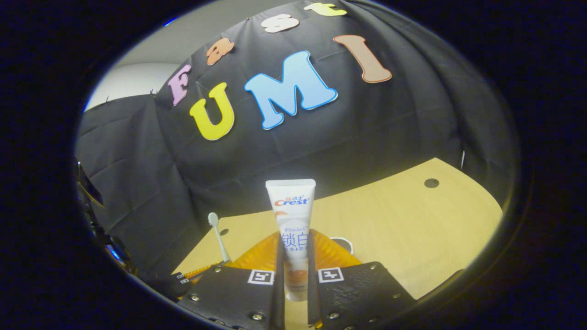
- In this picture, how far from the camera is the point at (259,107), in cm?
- About 56.7 cm
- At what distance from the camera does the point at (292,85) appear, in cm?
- About 50.1 cm
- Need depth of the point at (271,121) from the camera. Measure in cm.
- About 57.4 cm
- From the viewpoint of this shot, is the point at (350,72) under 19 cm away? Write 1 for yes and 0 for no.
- 0
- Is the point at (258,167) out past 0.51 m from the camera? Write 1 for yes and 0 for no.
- 1
